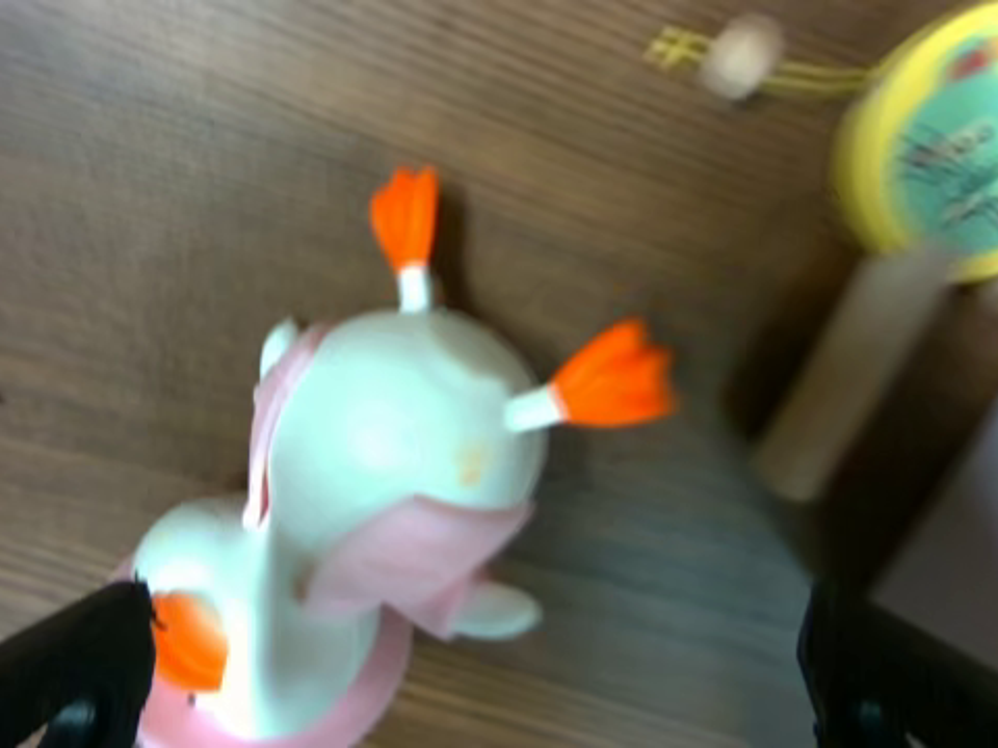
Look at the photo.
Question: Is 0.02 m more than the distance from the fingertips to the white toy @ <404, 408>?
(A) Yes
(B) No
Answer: B

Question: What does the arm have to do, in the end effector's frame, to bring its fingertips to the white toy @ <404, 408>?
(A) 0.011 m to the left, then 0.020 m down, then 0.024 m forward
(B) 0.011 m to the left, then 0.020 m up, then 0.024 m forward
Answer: B

